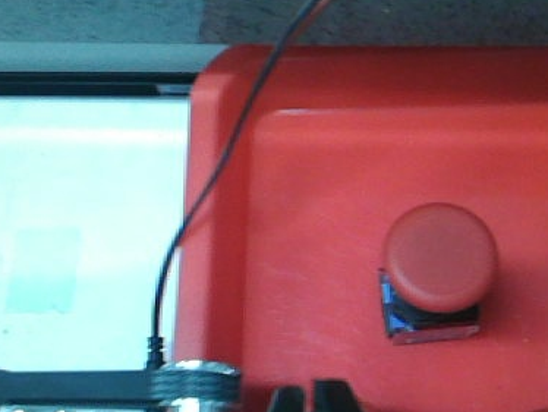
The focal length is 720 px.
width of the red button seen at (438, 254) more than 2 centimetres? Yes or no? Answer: Yes.
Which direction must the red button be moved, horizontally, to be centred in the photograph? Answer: left
